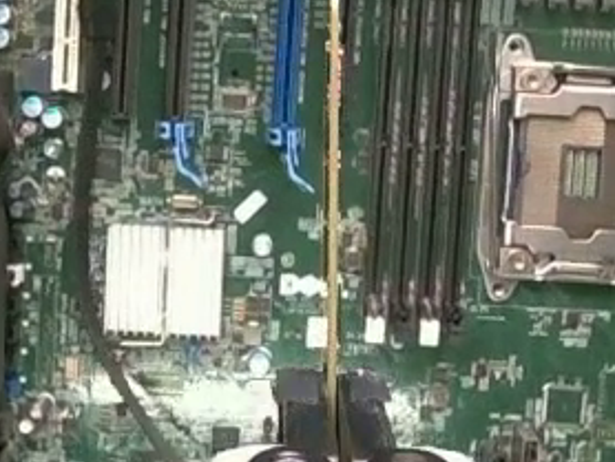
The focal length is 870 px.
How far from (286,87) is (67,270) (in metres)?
0.111

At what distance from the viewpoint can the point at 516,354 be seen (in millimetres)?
353

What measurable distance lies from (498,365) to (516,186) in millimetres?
72

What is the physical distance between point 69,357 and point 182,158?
0.093m

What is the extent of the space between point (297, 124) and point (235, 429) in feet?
0.402

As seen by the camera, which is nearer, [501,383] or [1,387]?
[1,387]

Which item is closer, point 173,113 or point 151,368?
point 173,113

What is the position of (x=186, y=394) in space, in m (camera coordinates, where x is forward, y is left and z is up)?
(0.350, 0.047, -0.063)

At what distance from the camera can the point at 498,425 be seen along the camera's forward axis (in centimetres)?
35.8

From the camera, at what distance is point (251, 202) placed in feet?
1.109

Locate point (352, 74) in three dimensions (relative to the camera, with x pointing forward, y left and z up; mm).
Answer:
(332, -17, 61)

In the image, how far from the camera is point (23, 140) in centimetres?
33.0

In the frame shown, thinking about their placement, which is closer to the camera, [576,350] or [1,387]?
[1,387]

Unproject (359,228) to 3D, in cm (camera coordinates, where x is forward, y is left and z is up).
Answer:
(34.2, -2.0, 0.1)

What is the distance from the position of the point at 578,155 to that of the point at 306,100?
0.352 feet

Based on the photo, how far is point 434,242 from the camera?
34.1cm

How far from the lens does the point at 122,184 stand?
336 mm

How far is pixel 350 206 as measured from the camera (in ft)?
1.115

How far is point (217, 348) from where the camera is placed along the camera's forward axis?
348 mm

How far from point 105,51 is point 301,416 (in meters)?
0.221

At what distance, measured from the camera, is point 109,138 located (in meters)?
0.333
